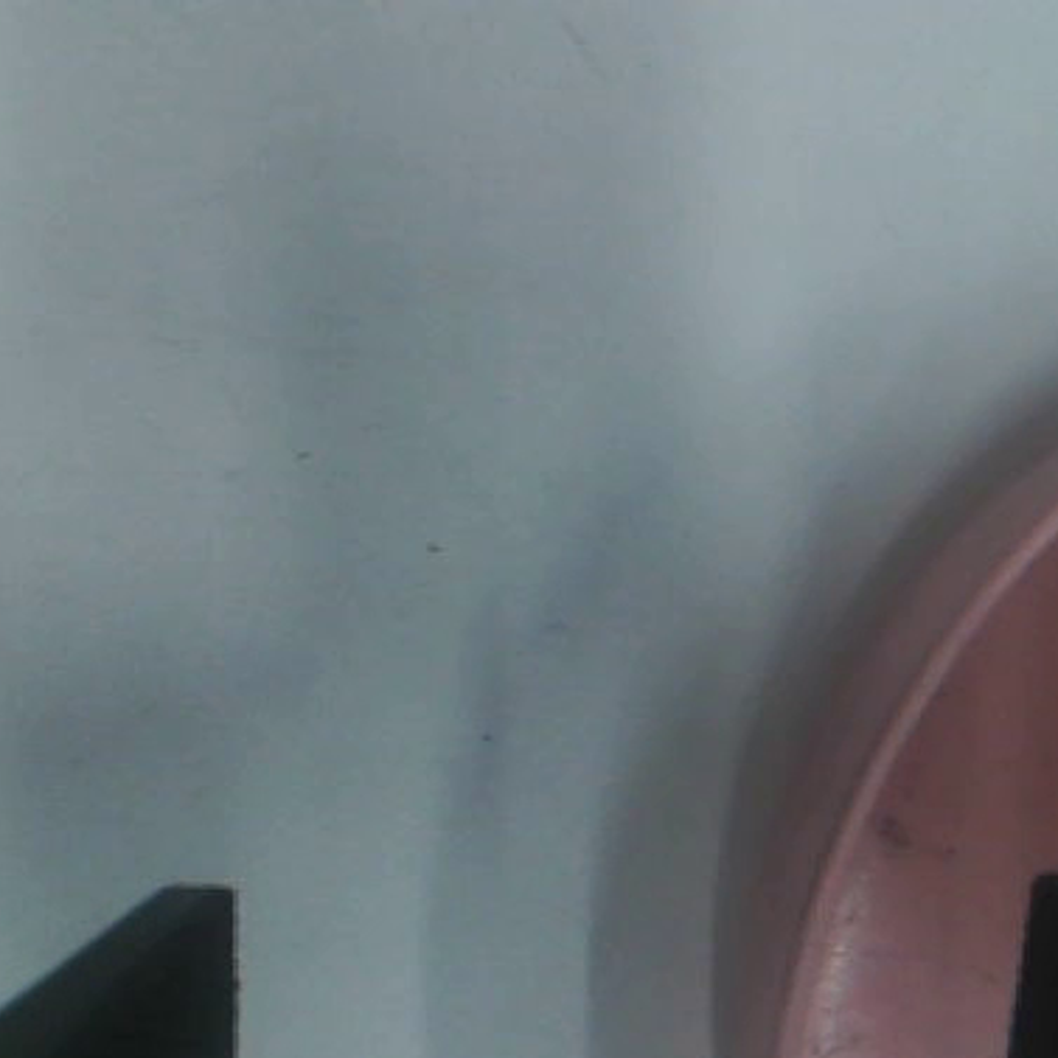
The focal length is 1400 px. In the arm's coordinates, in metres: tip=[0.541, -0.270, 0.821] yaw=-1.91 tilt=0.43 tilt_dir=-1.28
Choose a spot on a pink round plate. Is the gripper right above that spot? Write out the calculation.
Pink round plate: at (986, 750)
Where the gripper would land: (462, 824)
Gap right in the image ≈ 0.071 m
Gap up in the image ≈ 0.005 m
Image right, in the arm's axes = (cos(yaw), sin(yaw)) = (cos(-1.91), sin(-1.91)) = (-0.333, -0.943)
Image up, in the arm's axes = (-sin(yaw), cos(yaw)) = (0.943, -0.333)
Move = gap right × image right + gap up × image up = 0.071 × (-0.333, -0.943) + 0.005 × (0.943, -0.333) = (-0.019, -0.069) m
New position = tip + move = (0.541, -0.270) + (-0.019, -0.069) = (0.522, -0.339) m
Distance to move = √((-0.019)² + (-0.069)²) = 0.072 m
Lined up (within 0.02 m)? 0.072 ≥ 0.02, so no
